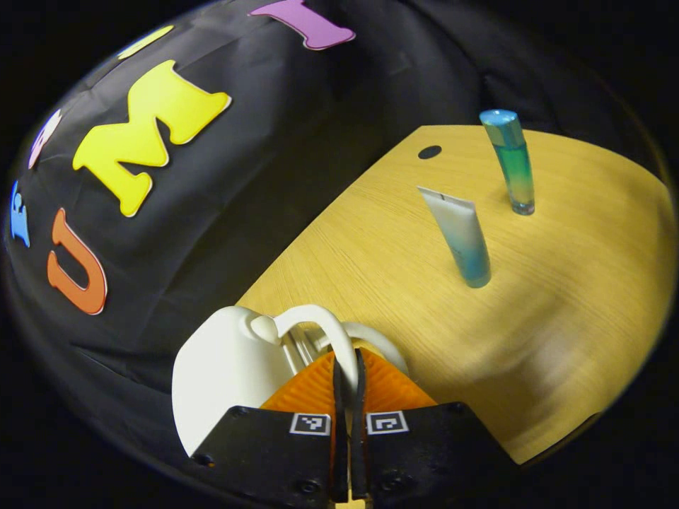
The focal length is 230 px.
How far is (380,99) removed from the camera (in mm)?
401

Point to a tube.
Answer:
[461,234]

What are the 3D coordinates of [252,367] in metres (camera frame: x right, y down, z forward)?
(-0.058, 0.083, 0.121)

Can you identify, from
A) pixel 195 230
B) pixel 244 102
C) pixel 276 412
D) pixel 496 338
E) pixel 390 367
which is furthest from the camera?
pixel 195 230

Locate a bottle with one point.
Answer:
(514, 162)

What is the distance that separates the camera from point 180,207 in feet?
1.20

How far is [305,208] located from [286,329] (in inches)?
14.59

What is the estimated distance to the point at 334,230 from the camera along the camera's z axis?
0.42 metres

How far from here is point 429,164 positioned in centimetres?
36.2

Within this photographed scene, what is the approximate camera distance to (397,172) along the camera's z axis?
411 mm

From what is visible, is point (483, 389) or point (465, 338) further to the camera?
point (465, 338)

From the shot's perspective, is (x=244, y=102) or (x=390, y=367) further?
(x=244, y=102)

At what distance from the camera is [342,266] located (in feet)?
1.12

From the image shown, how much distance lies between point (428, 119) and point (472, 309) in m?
0.56

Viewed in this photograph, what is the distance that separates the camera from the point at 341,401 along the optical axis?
79mm

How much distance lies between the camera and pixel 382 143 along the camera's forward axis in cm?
46.8

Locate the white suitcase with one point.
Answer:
(217, 367)

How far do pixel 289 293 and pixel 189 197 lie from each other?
30.0cm

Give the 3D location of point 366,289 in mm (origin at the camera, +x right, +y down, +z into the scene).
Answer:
(34, 51, 282)

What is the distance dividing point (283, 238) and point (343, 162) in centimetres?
23.4
